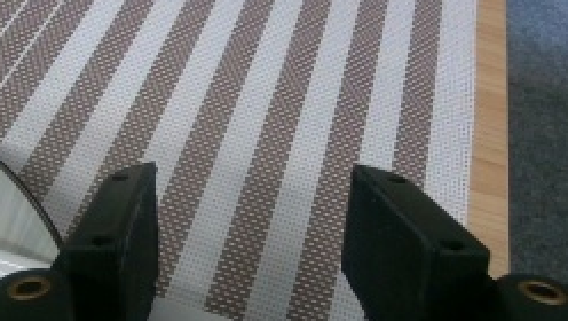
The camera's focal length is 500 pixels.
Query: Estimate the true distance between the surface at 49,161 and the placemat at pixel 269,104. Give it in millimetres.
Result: 77 mm
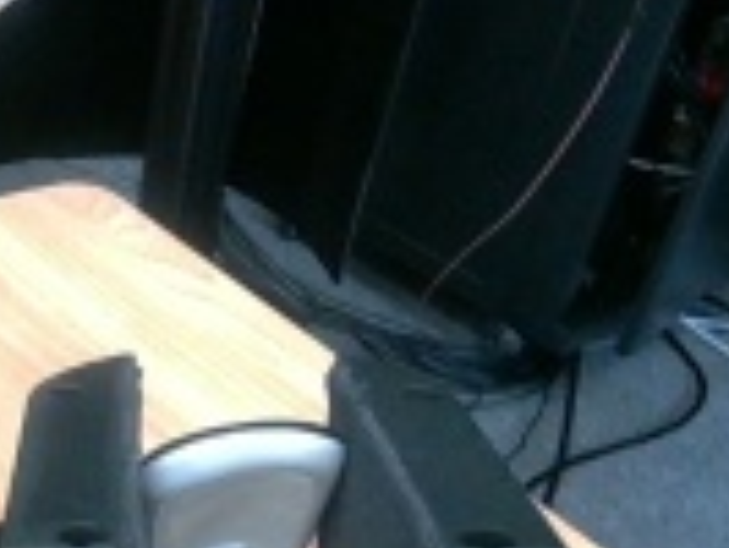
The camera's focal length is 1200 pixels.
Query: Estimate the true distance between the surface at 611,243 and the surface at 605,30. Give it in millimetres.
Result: 309 mm
